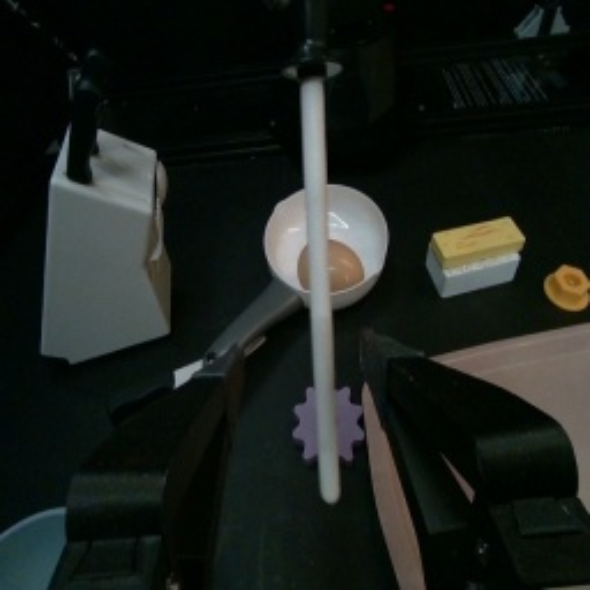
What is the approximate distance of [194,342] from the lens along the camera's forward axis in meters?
0.315

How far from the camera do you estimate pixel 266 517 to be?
9.29 inches

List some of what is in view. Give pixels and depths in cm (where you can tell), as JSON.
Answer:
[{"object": "small white pan", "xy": [356, 224], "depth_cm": 35.8}, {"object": "purple gear", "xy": [349, 425], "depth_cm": 25.4}, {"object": "sharpener", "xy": [321, 277]}, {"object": "holder", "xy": [104, 254], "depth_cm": 26.4}]

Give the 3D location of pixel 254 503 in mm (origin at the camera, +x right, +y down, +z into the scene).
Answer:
(-28, 103, 241)

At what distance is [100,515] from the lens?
68 millimetres

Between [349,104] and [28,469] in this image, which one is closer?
[28,469]

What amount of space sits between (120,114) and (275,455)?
1.604 ft

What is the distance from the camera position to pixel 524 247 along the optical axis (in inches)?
13.34

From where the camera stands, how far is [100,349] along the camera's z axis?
1.001ft

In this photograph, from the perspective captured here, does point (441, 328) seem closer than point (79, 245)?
No

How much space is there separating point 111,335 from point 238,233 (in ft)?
0.480

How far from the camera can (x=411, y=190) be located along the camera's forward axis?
397 millimetres

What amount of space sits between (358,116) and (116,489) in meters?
0.426

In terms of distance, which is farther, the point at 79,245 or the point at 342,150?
the point at 342,150

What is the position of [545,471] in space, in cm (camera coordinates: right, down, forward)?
(5.0, 2.6, 7.2)

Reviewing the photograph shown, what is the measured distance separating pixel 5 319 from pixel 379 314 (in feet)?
1.173

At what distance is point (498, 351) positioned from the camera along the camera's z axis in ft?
0.892

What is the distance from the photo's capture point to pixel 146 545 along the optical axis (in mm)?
68
